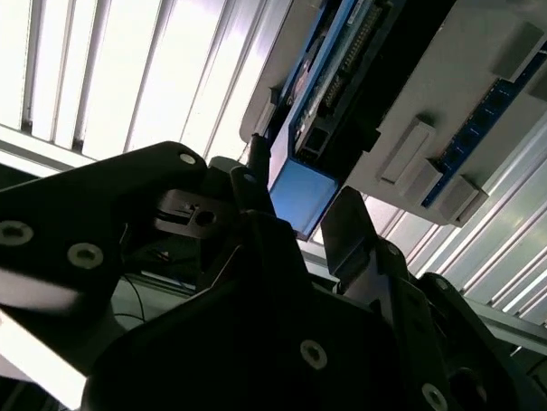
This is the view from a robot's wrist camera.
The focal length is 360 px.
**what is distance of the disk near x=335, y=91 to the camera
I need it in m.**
0.120 meters

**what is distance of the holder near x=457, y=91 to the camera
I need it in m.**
0.260 meters

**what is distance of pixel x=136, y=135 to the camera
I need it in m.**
0.288 meters

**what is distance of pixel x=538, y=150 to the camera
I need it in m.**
0.289 meters

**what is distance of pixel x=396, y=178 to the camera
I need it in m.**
0.288 meters

